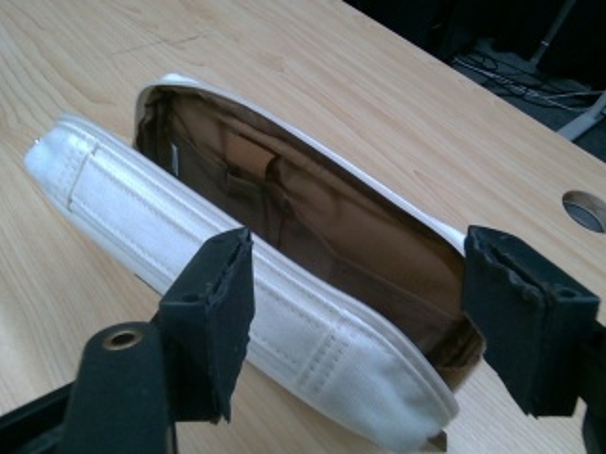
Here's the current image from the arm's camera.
For the pouch located at column 303, row 284 and the spot at column 233, row 271, which is farther from the camera?
=> The more distant is the pouch located at column 303, row 284.
What depth does the camera see the spot at column 548, row 69 at, in millimeters?
=> About 1966 millimetres from the camera.
Please estimate how far the spot at column 154, row 144 lies from the pouch located at column 303, row 284. [millimeters]
=> They're about 147 millimetres apart.
What is the Euclidean distance between the spot at column 233, row 271 and the spot at column 544, row 157, in millimeters?
=> Approximately 395 millimetres.
Along the viewing direction, how far away is the spot at column 483, row 63, in millimeters?
=> Maybe 1977 millimetres.
How much distance separates the camera from the spot at column 544, row 157, in millimeters?
=> Depth: 382 millimetres.
how far away is the spot at column 154, row 144 from the camera in this shot
[millimeters]
=> Somewhere near 238 millimetres.
Along the viewing direction, how far away is the spot at column 177, row 235, in millimeters?
=> Its depth is about 149 millimetres.
